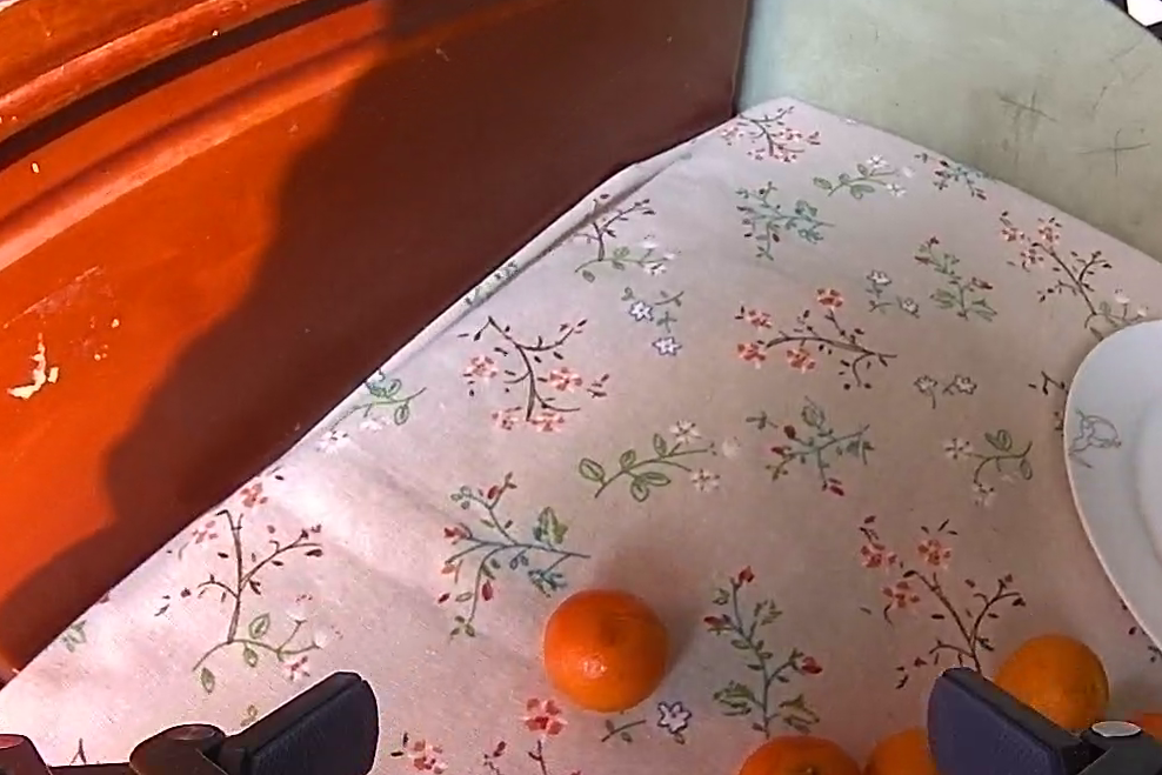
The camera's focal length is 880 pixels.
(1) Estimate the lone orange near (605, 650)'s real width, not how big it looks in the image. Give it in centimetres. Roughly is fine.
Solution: It measures about 3 centimetres.
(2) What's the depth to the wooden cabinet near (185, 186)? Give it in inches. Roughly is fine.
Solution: Depth: 8 inches.
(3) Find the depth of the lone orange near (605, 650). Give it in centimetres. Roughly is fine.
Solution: Approximately 21 centimetres.
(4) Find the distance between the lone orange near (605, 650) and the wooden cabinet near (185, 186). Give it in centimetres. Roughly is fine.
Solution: The distance is about 16 centimetres.
